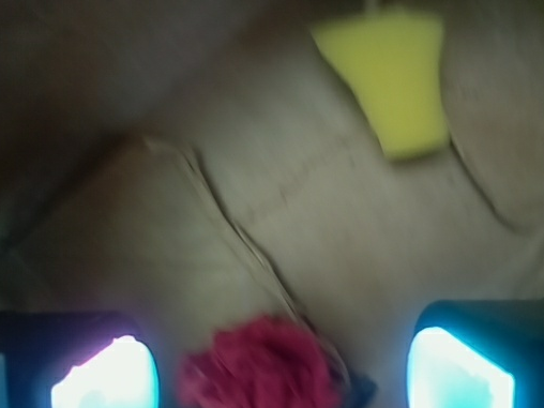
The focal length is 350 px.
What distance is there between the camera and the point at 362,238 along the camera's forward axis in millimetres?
156

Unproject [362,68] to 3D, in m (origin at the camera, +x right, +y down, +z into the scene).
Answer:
(0.034, -0.052, 0.134)

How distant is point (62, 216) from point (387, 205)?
0.15 m

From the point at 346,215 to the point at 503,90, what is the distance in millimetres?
90

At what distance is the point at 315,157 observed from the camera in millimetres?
160

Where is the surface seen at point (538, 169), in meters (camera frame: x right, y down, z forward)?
(0.117, -0.015, 0.149)

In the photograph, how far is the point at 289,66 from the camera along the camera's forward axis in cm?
16.3

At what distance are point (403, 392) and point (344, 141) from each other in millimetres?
114

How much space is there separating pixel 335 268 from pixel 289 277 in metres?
0.02

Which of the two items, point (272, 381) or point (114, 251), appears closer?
point (272, 381)

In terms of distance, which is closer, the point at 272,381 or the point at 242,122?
the point at 272,381

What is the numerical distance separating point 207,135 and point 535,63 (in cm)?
15.3

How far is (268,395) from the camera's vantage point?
12.0 centimetres

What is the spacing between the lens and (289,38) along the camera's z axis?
16.3 centimetres

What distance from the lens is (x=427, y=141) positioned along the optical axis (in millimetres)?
134

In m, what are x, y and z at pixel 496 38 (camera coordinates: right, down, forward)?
(0.102, -0.076, 0.154)

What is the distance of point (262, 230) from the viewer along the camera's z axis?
0.16m

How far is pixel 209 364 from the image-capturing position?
5.16 inches

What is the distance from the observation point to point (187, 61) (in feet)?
0.52

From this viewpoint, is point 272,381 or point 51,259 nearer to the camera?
point 272,381

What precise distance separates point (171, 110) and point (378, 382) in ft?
0.51
